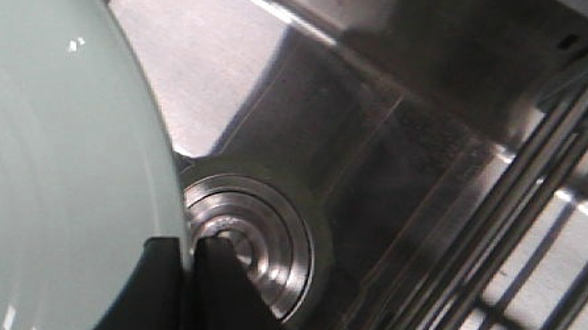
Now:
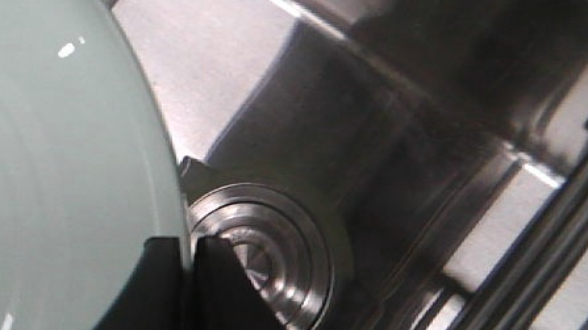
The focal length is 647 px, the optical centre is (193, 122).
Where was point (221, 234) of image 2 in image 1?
[207, 224]
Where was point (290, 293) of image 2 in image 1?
[272, 276]
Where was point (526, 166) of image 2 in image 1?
[500, 155]
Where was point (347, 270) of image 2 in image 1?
[328, 255]
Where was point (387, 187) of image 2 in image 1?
[365, 176]
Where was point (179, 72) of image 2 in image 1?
[166, 70]
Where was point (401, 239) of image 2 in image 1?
[379, 225]
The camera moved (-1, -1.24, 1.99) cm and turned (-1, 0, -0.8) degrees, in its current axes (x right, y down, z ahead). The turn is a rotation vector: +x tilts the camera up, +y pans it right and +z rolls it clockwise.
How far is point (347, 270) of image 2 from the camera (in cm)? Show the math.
Match in image 1: (328, 255)
Lens distortion: small
With the camera's turn undone = (328, 255) rotated by (1, 0, 0.8) degrees = (326, 245)
Parallax in y = 245 - 270 = -25 px
Pixels from centre = 245 - 122 = 123 px
Depth = (focal length * move down - pixels from centre * move ahead) / parallax = (647 * (-1.24) - 123 * 1.99) / (-25) = (-802.28 - 244.77) / (-25) = -1047.05 / (-25) = 41.9 cm
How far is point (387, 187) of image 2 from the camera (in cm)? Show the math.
Match in image 1: (365, 176)
Lens distortion: small
With the camera's turn undone = (365, 176) rotated by (1, 0, 0.8) degrees = (364, 167)
Parallax in x = 364 - 387 = -23 px
Pixels from centre = 364 - 193 = 171 px
Depth = (focal length * move right - pixels from centre * move ahead) / parallax = (647 * (-1) - 171 * 1.99) / (-23) = (-647 - 340.29) / (-23) = -987.29 / (-23) = 42.9 cm
